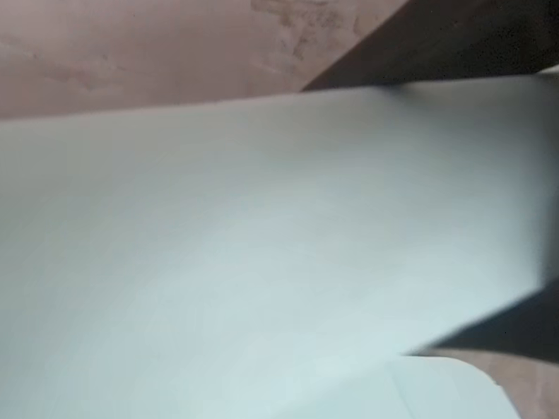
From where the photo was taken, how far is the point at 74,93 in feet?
0.63

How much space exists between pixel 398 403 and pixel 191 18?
0.644 feet

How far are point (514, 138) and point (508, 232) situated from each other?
2.1cm

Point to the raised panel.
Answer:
[186, 282]

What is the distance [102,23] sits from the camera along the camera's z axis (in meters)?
0.22

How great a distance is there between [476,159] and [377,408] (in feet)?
0.40

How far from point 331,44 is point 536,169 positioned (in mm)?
221

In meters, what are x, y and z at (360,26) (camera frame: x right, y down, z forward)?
(0.046, -0.105, 0.323)

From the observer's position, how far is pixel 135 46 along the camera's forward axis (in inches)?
8.77

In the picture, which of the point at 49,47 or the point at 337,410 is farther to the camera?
the point at 49,47

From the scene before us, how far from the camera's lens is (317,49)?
0.943ft

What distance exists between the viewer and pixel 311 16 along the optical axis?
303 millimetres

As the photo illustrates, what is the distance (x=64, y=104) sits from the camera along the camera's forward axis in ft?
0.61

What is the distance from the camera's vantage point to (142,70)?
0.22 m

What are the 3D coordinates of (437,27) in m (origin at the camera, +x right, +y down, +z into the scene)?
(0.024, -0.026, 0.085)

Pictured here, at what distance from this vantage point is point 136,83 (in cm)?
21.1
